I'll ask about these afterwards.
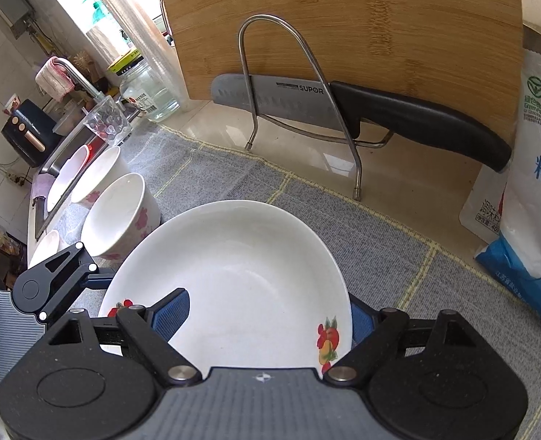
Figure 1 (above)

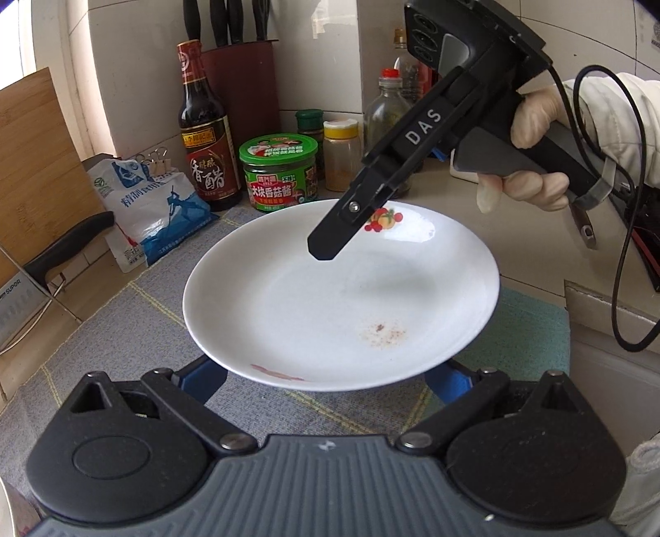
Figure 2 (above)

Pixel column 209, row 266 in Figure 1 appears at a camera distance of 178mm.
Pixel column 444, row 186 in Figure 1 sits 194mm from the camera.
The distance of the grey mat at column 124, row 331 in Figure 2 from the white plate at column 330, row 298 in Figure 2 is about 214mm.
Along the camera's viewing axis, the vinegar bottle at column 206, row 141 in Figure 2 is 344mm out.
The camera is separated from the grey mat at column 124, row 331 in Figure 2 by 251mm.
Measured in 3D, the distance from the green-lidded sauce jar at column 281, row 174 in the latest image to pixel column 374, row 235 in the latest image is 187mm.
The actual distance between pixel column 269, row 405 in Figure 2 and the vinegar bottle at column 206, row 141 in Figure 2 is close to 320mm.
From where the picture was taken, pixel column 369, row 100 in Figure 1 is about 160mm away.
